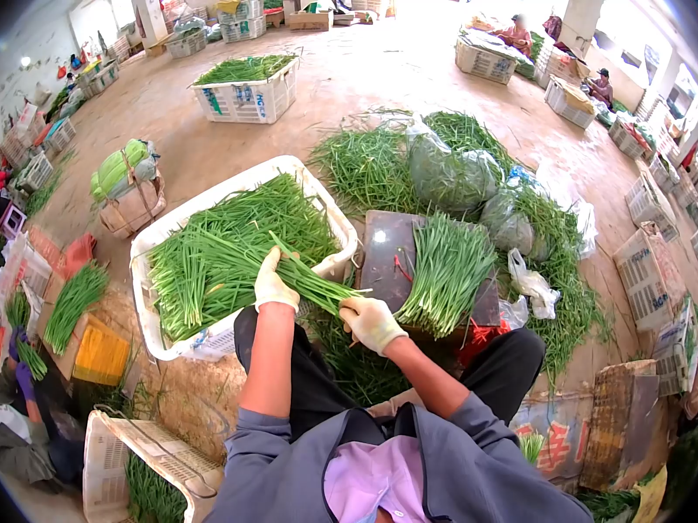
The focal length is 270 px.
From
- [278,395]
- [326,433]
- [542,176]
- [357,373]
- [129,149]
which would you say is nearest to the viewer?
[326,433]

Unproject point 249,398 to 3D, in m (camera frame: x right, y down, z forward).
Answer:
(-0.169, 0.233, 0.389)

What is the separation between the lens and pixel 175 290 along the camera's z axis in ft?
2.184

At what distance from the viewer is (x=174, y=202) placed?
4.142 ft

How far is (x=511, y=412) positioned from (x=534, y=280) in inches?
27.03

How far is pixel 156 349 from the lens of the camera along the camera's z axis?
0.555 metres

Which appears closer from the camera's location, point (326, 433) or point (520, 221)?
point (326, 433)

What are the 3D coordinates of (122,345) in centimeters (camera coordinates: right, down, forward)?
(-98.6, 36.6, 81.0)

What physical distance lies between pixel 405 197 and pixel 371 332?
908mm

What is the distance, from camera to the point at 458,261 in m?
0.721

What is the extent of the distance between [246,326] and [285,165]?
0.608m

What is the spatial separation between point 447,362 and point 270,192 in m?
0.856

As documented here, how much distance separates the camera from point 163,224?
30.60 inches

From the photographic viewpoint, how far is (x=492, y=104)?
6.002 ft

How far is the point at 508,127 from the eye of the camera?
5.472 feet

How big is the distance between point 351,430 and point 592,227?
1.664m

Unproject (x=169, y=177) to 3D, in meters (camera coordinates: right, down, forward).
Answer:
(-1.125, -0.530, 1.344)

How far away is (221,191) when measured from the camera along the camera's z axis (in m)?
0.851

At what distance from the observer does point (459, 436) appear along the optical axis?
28.2 centimetres

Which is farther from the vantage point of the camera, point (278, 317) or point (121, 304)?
point (121, 304)

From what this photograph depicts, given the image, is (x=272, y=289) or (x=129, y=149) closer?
(x=272, y=289)

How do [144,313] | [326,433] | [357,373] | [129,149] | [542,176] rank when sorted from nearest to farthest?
[326,433], [144,313], [357,373], [129,149], [542,176]

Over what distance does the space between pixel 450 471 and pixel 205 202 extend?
3.259 feet
